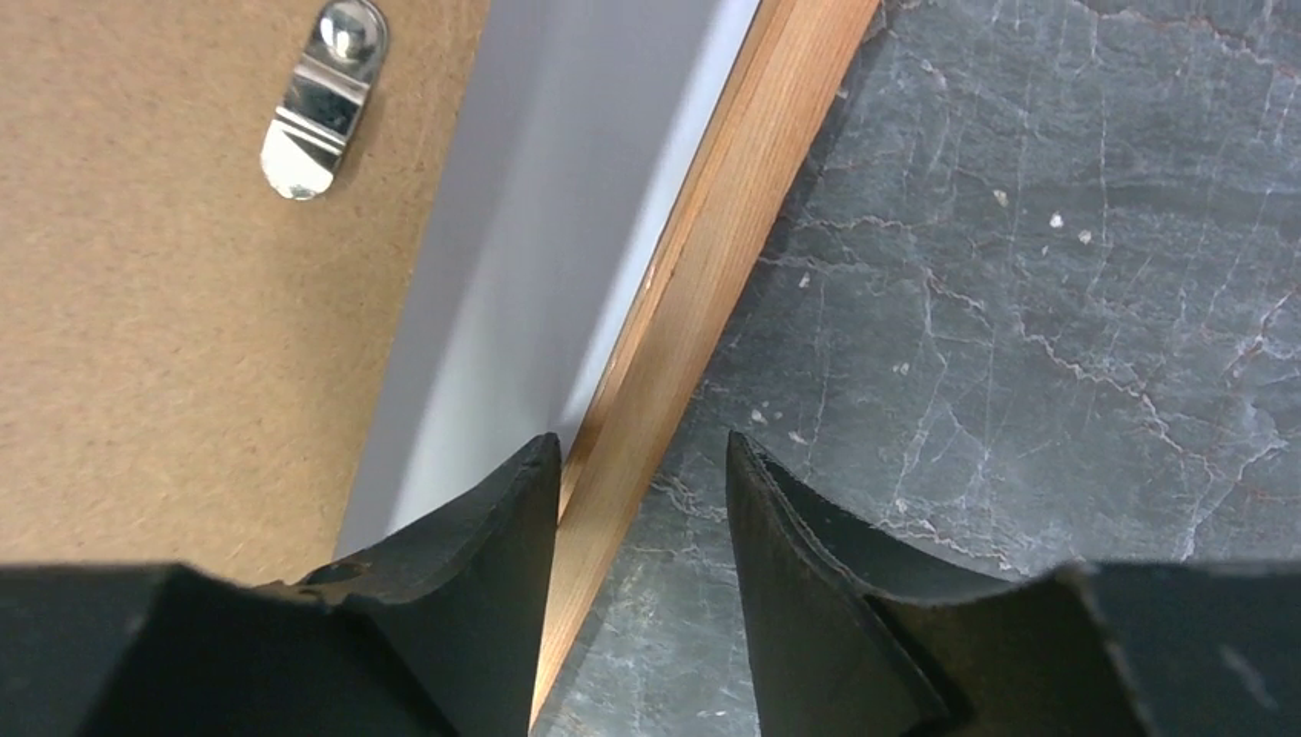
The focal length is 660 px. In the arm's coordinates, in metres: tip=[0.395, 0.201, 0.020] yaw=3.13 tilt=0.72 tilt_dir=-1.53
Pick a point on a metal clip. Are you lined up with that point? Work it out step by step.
Metal clip: pixel (318, 111)
Spot straight below the gripper: (642, 447)
Error right in the image ≈ -0.068 m
Error up in the image ≈ 0.073 m
Image right, in the arm's axes = (cos(yaw), sin(yaw)) = (cos(3.13), sin(3.13)) = (-1.000, 0.012)
Image up, in the arm's axes = (-sin(yaw), cos(yaw)) = (-0.012, -1.000)
Move = error right × image right + error up × image up = -0.068 × (-1.000, 0.012) + 0.073 × (-0.012, -1.000) = (0.067, -0.074) m
New position = tip + move = (0.395, 0.201) + (0.067, -0.074) = (0.462, 0.127) m
Distance to move = √(0.067² + (-0.074)²) = 0.100 m
Lined up (within 0.02 m)? 0.100 ≥ 0.02, so no
